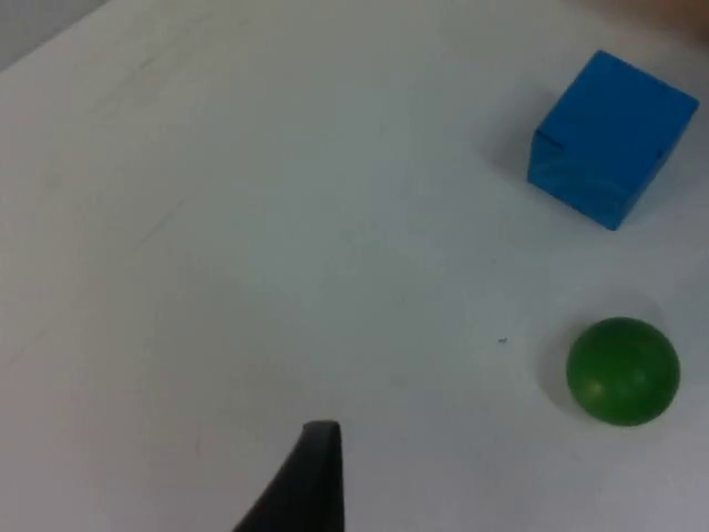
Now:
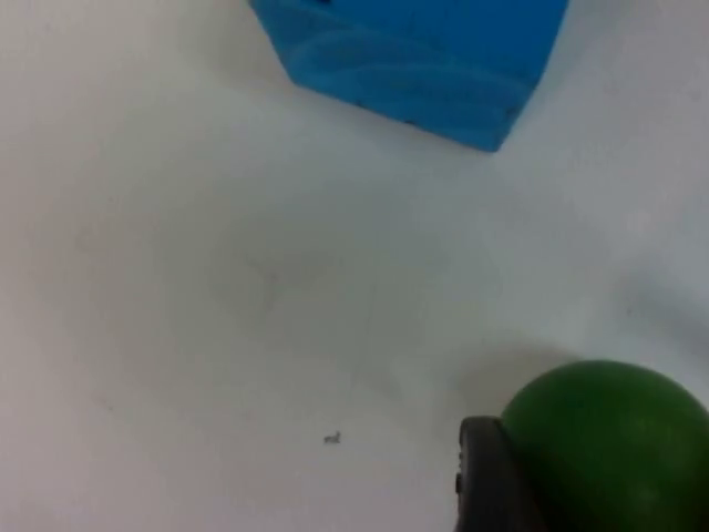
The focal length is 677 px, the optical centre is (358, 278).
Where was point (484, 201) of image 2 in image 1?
[597, 251]
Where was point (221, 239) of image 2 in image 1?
[469, 240]
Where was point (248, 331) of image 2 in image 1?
[472, 282]
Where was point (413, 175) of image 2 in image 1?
[566, 233]
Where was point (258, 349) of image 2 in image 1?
[475, 290]
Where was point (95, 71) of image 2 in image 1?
[432, 159]
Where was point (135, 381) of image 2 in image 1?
[416, 291]
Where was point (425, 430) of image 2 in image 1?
[545, 344]
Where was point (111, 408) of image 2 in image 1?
[402, 300]
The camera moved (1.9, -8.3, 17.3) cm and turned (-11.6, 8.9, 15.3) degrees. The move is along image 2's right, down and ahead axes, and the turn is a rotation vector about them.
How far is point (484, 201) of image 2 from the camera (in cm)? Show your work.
In image 1: (597, 251)
Lens distortion: small
Without the rotation = (597, 251) rotated by (11.6, -8.9, -15.3) degrees = (458, 67)
Parallax in y = 67 − 201 = -134 px
Pixels from centre = 67 − 278 = -211 px
Depth = (focal length × move down − pixels from centre × move ahead) / parallax = (677 × (-8.3) − (-211) × 17.3) / (-134) = (-5619.1 − (-3650.3)) / (-134) = -1968.8 / (-134) = 14.7 cm
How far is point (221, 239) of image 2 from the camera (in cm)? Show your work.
In image 1: (469, 240)
Lens distortion: small
Without the rotation = (469, 240) rotated by (11.6, -8.9, -15.3) degrees = (333, 87)
Parallax in y = 87 − 239 = -152 px
Pixels from centre = 87 − 278 = -191 px
Depth = (focal length × move down − pixels from centre × move ahead) / parallax = (677 × (-8.3) − (-191) × 17.3) / (-152) = (-5619.1 − (-3304.3)) / (-152) = -2314.8 / (-152) = 15.2 cm
